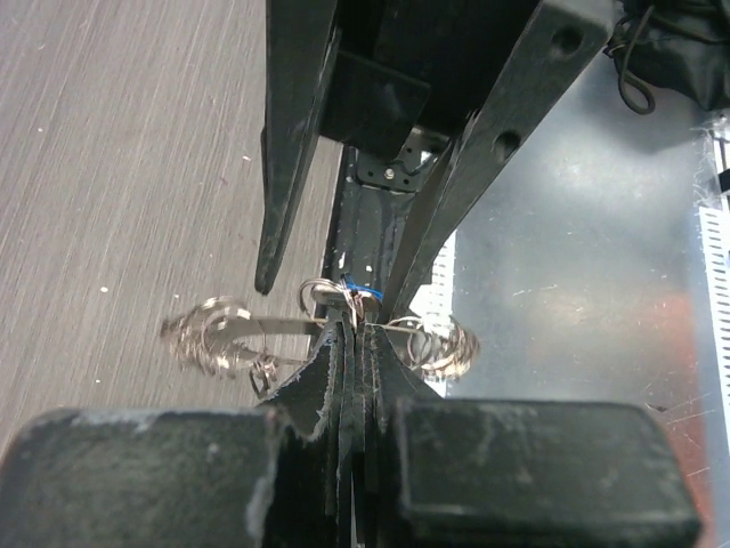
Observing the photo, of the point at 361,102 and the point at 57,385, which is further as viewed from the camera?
the point at 57,385

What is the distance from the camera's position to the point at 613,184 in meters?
0.56

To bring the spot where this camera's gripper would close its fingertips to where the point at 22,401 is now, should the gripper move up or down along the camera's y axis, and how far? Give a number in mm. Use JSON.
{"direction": "down", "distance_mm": 84}

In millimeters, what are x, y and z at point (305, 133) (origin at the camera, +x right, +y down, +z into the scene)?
(-19, -45, 142)

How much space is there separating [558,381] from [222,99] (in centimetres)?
46.5

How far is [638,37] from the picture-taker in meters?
0.57

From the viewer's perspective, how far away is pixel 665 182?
1.900 feet

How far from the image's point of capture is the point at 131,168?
43.5 cm

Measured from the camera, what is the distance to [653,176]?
1.891 feet

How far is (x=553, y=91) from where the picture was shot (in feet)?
0.42

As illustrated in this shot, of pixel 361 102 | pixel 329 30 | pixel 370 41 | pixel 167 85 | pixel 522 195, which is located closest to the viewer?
pixel 329 30

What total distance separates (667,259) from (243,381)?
51.5cm

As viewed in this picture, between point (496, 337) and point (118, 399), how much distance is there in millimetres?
361

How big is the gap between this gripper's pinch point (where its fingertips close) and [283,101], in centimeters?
7.6

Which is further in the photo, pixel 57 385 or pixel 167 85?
pixel 167 85

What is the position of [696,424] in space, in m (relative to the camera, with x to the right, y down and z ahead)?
(0.366, 0.164, 0.491)

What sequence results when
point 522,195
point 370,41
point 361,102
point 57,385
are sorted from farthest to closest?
point 522,195, point 57,385, point 361,102, point 370,41

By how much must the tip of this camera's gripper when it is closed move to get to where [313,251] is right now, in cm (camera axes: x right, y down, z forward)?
(-5.0, -4.3, 30.3)

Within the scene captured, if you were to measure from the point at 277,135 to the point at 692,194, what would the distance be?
2.102 feet

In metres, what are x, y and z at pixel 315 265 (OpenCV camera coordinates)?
(-0.051, -0.011, 0.449)

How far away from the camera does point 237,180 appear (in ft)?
1.49

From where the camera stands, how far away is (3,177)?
1.333 ft

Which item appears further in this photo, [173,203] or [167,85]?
[167,85]

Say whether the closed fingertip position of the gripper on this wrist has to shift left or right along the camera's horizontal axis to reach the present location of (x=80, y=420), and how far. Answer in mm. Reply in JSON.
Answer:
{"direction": "left", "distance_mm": 18}

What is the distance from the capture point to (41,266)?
393 mm

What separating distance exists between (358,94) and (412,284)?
75 mm

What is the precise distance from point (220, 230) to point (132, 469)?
430 millimetres
